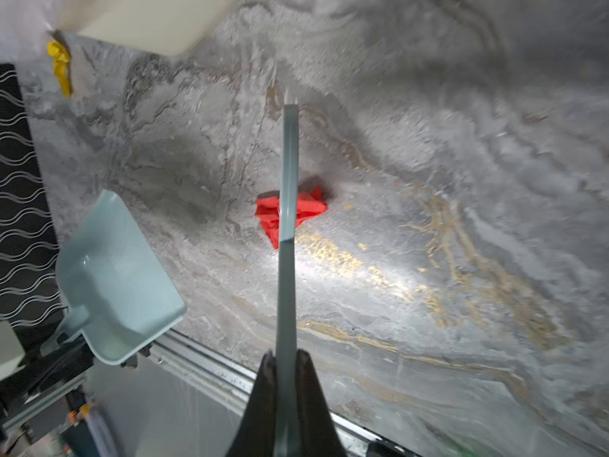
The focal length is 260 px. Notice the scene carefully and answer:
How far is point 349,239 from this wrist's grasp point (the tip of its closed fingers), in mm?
174

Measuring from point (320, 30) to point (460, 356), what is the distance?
0.965 feet

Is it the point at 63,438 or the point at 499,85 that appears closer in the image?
the point at 499,85

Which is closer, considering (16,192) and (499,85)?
(499,85)

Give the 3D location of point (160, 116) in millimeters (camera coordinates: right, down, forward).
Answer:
(-195, -141, 327)

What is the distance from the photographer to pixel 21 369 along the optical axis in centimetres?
21.7

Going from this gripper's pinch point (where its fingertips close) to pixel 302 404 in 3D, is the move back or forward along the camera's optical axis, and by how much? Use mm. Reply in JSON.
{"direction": "back", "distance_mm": 25}

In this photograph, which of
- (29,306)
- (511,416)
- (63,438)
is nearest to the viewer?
(511,416)

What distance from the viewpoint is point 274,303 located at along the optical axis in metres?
0.319

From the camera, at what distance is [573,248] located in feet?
0.621

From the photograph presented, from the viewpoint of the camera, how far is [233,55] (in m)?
0.261

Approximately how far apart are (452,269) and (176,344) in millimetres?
443

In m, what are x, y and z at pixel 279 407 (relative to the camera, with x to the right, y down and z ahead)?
(-0.008, 0.049, 0.076)

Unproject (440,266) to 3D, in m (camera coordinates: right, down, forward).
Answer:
(0.114, 0.029, 0.228)

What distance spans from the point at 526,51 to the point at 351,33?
0.389ft

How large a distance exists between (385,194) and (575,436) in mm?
224

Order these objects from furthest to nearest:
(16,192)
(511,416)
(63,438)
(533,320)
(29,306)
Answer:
(63,438)
(29,306)
(16,192)
(511,416)
(533,320)

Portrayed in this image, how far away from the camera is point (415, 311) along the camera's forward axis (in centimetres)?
24.7

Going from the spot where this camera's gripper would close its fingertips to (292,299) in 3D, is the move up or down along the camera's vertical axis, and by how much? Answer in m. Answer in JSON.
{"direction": "up", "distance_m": 0.021}

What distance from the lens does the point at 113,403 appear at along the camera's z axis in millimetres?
634

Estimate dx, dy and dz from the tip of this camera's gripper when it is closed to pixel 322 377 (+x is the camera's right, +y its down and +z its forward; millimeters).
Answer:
(29, 119, 219)

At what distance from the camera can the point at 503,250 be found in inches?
8.13

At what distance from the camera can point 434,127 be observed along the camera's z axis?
0.671 feet

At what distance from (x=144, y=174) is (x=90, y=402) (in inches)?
30.15

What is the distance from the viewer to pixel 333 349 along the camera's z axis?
298 millimetres

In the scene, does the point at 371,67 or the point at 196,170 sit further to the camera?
the point at 196,170

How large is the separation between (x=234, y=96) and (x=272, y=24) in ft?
0.245
